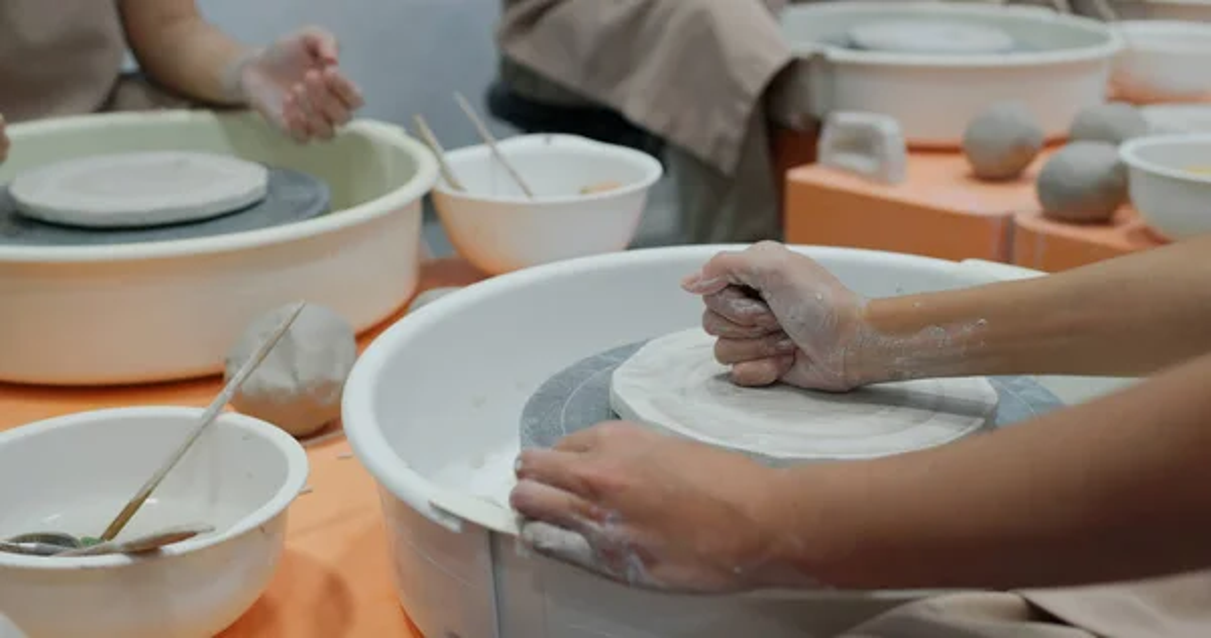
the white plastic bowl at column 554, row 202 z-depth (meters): 1.4
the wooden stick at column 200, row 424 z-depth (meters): 1.1
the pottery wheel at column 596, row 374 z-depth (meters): 1.2
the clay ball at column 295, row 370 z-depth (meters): 1.2
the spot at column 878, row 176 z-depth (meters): 1.8
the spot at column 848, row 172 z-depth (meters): 1.8
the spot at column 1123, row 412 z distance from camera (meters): 0.8
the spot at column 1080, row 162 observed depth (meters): 1.6
